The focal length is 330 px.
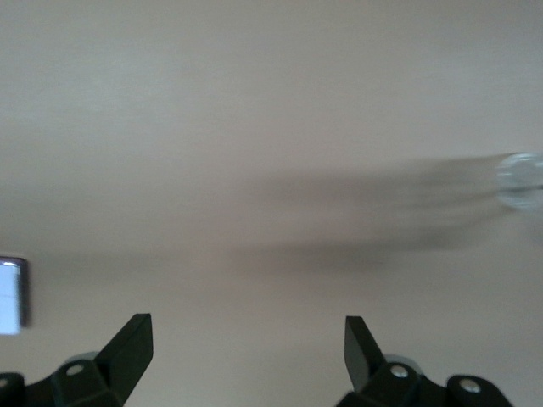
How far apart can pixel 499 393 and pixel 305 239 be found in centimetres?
27.2

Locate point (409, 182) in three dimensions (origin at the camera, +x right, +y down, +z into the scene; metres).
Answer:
(0.147, -0.024, 0.355)

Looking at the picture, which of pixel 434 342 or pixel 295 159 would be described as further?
pixel 434 342

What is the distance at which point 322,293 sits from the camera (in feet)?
1.245

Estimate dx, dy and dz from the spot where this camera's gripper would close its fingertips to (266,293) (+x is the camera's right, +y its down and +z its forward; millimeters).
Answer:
(3, 42, 213)

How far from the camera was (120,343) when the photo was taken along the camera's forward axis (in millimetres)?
122

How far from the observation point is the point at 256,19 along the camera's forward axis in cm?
31.7

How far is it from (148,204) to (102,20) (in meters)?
0.184

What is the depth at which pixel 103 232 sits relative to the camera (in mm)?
356

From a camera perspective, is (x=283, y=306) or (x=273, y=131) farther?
(x=283, y=306)

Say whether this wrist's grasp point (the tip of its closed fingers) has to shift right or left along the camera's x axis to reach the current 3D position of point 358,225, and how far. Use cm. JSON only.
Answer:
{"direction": "right", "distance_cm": 10.5}

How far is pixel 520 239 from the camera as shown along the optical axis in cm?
37.4

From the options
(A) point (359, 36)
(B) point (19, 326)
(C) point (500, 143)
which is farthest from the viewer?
(B) point (19, 326)

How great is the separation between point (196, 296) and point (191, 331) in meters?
0.045

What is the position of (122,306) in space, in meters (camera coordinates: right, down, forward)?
(-0.173, 0.117, 0.374)

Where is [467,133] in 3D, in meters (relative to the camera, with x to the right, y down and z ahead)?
(0.207, -0.076, 0.346)

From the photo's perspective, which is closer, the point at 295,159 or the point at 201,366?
the point at 295,159

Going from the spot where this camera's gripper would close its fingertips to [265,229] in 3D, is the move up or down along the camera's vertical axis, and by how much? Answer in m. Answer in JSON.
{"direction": "up", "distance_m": 0.033}

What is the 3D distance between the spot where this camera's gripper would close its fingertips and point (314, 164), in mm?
217

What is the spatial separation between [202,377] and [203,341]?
5.0cm

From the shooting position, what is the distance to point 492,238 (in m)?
0.373

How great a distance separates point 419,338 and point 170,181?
1.137 ft

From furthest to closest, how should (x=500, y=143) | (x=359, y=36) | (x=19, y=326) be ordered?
(x=19, y=326) > (x=500, y=143) > (x=359, y=36)

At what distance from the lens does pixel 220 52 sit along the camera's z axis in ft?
1.057

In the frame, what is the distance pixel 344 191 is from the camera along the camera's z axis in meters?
0.355

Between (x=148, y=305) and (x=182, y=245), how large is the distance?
8.4cm

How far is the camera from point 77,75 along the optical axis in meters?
0.322
